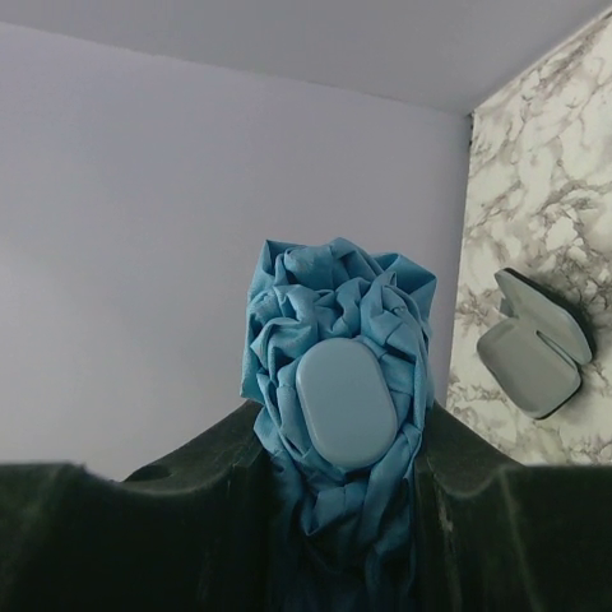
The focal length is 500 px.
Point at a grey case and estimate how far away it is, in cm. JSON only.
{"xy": [536, 349], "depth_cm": 65.6}
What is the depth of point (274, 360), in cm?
9.8
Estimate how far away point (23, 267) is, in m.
0.743
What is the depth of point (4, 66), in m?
0.732
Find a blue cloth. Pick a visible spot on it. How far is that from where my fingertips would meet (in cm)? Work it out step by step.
Where the fingertips would meet: pixel (350, 375), depth ≈ 14.9 cm
Blue cloth: pixel (343, 534), depth ≈ 8.9 cm
Forward = object depth - fingertip depth = 8.9 - 14.9 = -6.0 cm
Right of the fingertips ≈ 0.1 cm
Down from the fingertips ≈ 2.1 cm
Straight-line distance = sqrt(forward^2 + right^2 + down^2) = sqrt((-6.0)^2 + 0.1^2 + 2.1^2) = 6.4 cm
